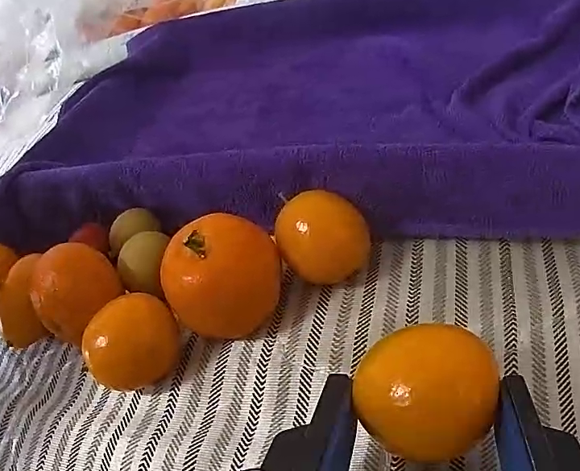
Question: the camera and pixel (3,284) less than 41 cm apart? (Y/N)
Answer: Y.

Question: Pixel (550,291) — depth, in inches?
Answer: Pixel (550,291) is at a depth of 5.7 in.

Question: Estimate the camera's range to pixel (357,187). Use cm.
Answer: Looking through the camera, pixel (357,187) is about 17.2 cm away.

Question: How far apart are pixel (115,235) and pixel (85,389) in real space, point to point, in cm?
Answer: Pixel (85,389) lies at a distance from pixel (115,235) of about 6.8 cm.

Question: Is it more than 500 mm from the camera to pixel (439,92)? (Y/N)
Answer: N.

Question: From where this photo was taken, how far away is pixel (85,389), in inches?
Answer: Pixel (85,389) has a depth from the camera of 7.1 in.

